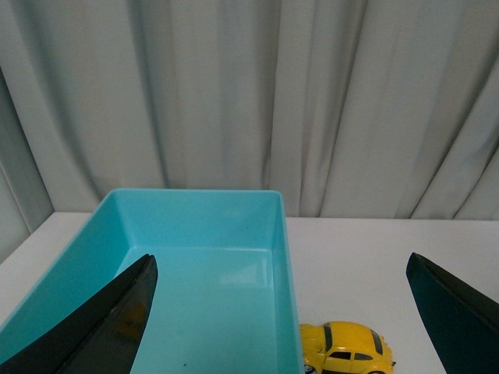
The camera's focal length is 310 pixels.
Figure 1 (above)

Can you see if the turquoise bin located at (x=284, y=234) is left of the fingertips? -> Nope.
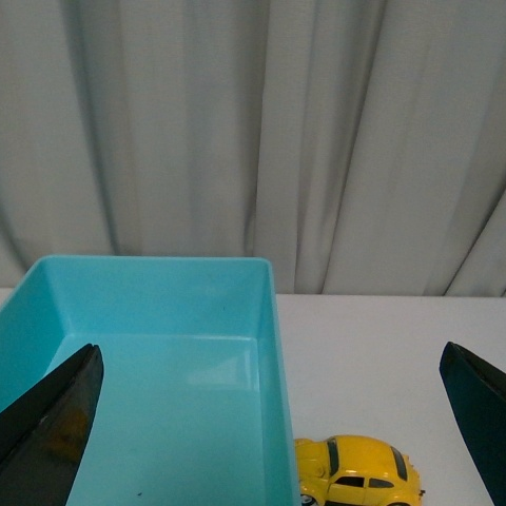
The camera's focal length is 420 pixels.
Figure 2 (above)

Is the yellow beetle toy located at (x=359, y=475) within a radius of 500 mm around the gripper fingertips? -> Yep.
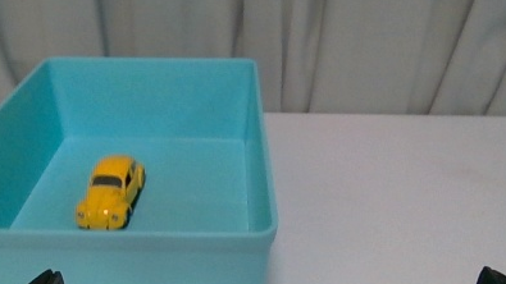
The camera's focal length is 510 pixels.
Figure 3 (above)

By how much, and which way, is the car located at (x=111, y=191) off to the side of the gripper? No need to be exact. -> 103 mm left.
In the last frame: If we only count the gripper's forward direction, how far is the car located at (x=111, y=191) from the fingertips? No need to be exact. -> 310 mm.
